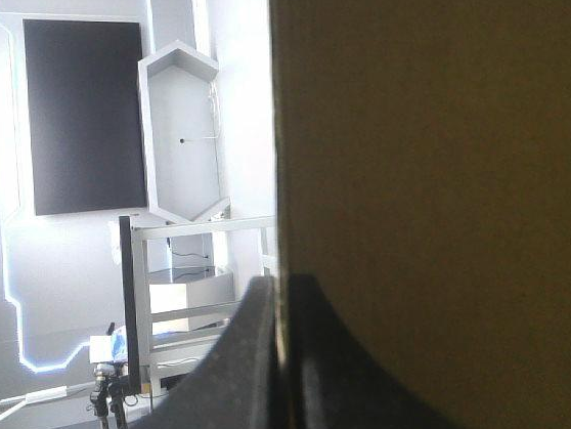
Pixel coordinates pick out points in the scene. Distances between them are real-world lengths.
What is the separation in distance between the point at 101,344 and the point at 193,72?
2.975 metres

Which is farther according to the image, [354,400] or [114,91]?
[114,91]

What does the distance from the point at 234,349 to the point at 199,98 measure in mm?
4800

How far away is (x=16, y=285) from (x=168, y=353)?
2.581 metres

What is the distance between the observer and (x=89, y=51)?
449.5 centimetres

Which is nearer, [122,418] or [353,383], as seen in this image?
[353,383]

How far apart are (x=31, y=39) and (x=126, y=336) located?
11.247ft

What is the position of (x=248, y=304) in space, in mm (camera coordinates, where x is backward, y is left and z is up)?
(-101, 7, -18)

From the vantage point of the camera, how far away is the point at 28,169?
441.7cm

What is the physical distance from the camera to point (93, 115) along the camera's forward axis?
4516 millimetres

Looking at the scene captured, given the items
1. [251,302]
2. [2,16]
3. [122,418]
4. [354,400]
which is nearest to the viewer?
[354,400]

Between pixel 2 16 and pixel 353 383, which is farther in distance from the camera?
pixel 2 16

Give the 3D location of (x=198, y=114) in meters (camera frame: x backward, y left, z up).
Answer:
(-4.689, 0.822, 0.943)

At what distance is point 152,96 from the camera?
459.2 cm

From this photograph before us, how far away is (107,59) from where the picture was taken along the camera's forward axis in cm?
453.2

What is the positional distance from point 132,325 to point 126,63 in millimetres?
3155

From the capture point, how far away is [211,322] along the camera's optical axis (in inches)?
142.61

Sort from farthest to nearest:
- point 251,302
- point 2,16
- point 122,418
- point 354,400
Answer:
point 2,16, point 122,418, point 251,302, point 354,400

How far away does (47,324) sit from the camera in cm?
440.0

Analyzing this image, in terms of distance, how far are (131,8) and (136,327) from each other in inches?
135.56

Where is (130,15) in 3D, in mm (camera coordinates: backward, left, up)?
(-4533, 1420, 1821)

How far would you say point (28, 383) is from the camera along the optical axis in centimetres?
438.2

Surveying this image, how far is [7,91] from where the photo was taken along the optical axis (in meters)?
4.326
